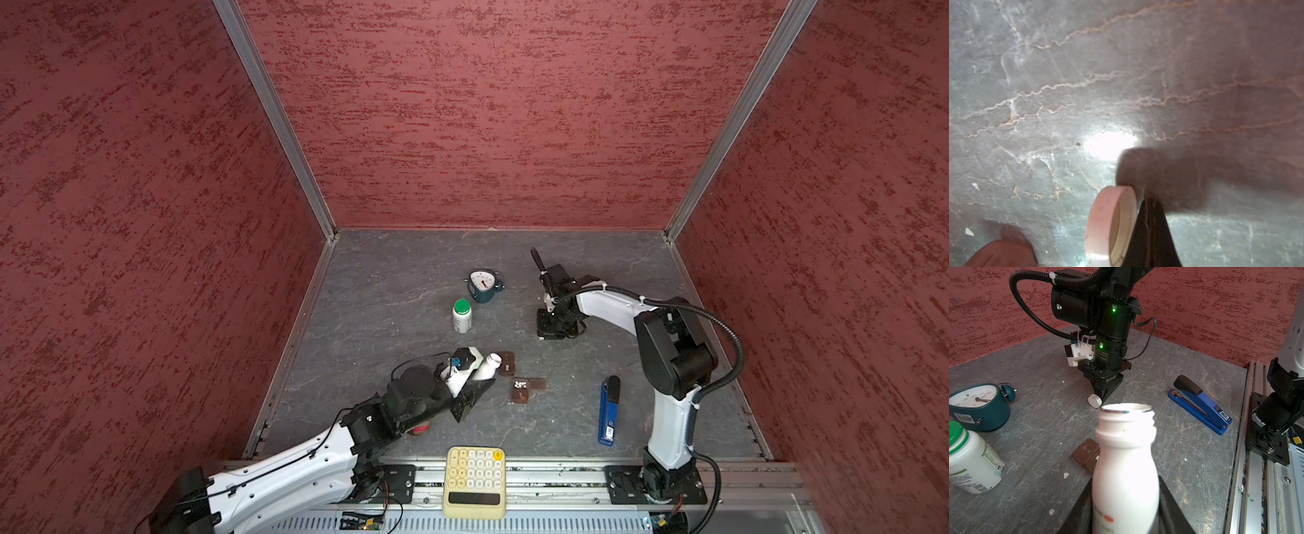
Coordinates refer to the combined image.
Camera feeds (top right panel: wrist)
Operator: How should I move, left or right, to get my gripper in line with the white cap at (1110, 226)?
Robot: Left
